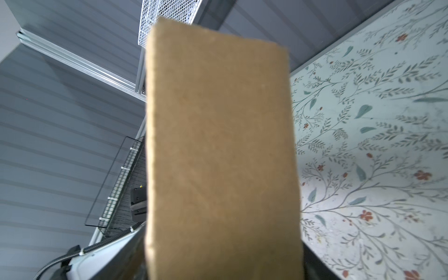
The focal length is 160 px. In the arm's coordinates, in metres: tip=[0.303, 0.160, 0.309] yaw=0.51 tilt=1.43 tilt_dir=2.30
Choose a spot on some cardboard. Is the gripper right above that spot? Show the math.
Cardboard: pixel (204, 144)
Going straight down, the gripper lands at: (405, 277)
Gap right in the picture ≈ 0.048 m (measured in the arm's xy plane; from this camera angle, the point appears left of the landing spot)
Gap up in the picture ≈ 0.003 m
Picture right, in the arm's axes = (cos(yaw), sin(yaw)) = (cos(0.51), sin(0.51)) = (0.873, 0.488)
Picture up, in the arm's axes = (-sin(yaw), cos(yaw)) = (-0.488, 0.873)
Move = gap right · picture right + gap up · picture up = 0.048 · (0.873, 0.488) + 0.003 · (-0.488, 0.873) = (0.040, 0.026) m
New position = tip + move = (0.303, 0.160) + (0.040, 0.026) = (0.343, 0.186) m
Distance to move = √(0.040² + 0.026²) = 0.048 m
Lined up (within 0.02 m)? 0.048 ≥ 0.02, so no
